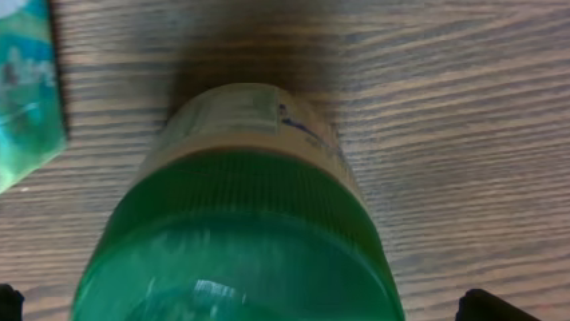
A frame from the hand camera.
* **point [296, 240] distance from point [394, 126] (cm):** 9.6
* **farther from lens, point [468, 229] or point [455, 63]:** point [468, 229]
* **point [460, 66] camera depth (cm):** 15.0
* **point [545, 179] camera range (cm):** 17.0
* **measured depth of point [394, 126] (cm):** 15.8
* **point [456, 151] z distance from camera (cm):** 16.3
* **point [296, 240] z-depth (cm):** 7.3
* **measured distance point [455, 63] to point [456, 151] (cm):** 3.3
